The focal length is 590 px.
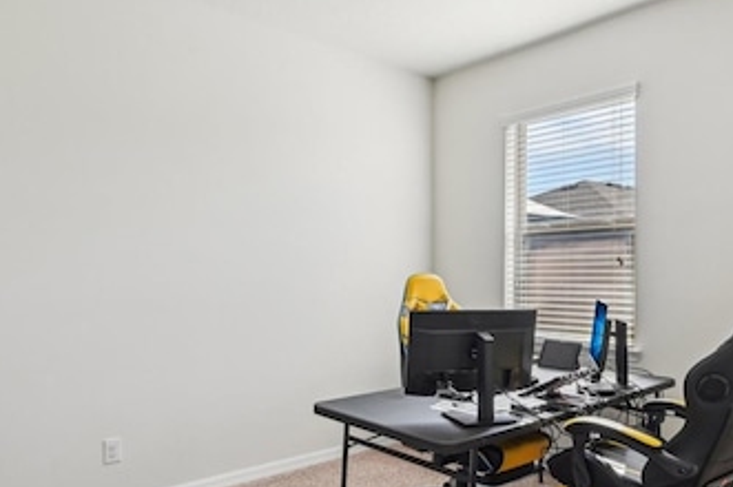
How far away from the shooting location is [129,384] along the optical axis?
3.09 m

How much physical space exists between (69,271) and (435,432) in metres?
1.99

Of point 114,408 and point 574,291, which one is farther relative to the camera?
point 574,291

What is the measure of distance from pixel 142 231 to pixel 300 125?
49.9 inches

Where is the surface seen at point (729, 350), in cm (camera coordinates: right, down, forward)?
(117, 35, 190)

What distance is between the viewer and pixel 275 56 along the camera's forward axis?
3786mm

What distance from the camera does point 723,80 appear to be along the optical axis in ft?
10.3

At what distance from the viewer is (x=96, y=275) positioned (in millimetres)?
3014

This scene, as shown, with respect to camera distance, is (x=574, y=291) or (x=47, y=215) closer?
(x=47, y=215)

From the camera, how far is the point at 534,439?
2.67 metres

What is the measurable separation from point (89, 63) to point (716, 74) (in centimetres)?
324

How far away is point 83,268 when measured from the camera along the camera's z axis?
9.75 feet

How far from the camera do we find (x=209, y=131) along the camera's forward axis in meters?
3.48

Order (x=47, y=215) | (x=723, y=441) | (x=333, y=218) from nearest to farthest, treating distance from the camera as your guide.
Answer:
1. (x=723, y=441)
2. (x=47, y=215)
3. (x=333, y=218)

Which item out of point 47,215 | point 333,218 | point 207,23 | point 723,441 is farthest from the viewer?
point 333,218

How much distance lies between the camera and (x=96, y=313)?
9.85 ft

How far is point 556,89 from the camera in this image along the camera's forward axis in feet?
12.9

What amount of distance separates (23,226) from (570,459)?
2.61 m

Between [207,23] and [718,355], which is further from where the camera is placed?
[207,23]

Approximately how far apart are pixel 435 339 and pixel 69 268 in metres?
1.87

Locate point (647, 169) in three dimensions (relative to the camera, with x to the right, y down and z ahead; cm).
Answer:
(160, -41, 342)

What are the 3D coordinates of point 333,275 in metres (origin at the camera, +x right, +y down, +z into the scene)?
(-0.23, 0.23, 4.07)

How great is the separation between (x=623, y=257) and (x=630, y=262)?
0.05 metres
